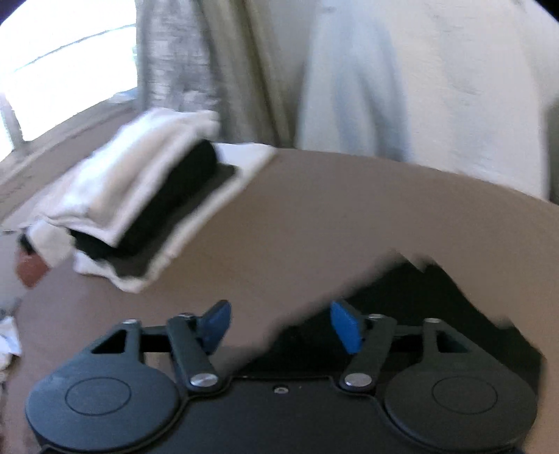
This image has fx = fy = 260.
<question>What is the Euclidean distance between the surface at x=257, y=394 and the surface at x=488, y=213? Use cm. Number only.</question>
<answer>48.8</answer>
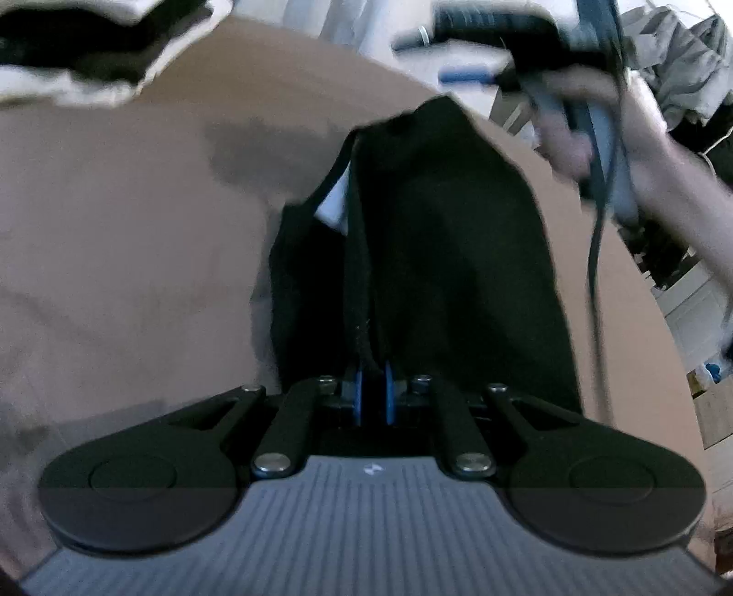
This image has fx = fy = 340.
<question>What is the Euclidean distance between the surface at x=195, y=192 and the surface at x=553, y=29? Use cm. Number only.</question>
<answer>25.9</answer>
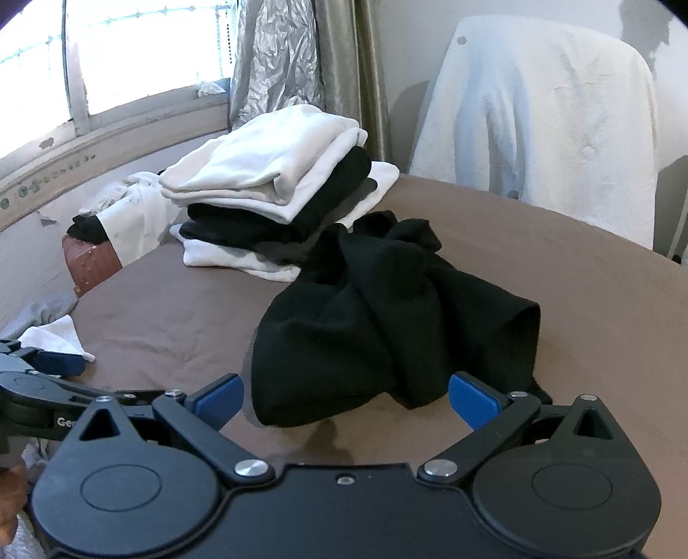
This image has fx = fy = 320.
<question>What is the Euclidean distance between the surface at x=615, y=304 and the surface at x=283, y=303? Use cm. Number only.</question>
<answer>49.9</answer>
